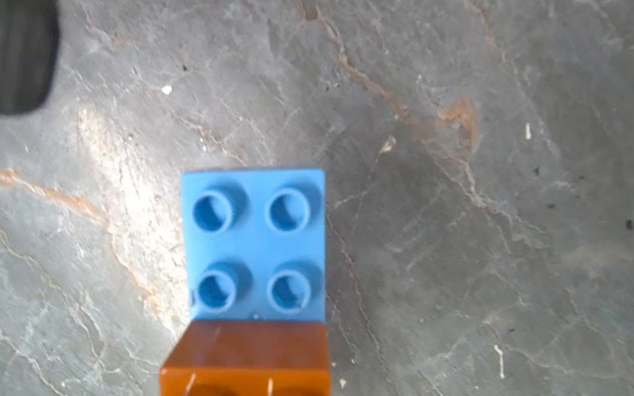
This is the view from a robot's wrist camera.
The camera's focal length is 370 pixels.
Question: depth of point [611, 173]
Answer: 15.9 cm

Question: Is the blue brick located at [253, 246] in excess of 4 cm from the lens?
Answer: Yes

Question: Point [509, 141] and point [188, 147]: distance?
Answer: 12.8 cm

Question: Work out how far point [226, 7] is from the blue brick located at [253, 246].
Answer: 10.5 cm

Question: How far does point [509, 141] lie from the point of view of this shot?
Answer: 15.6 cm

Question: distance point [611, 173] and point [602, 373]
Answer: 8.1 cm

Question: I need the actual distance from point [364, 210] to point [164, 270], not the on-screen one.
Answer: 9.1 cm

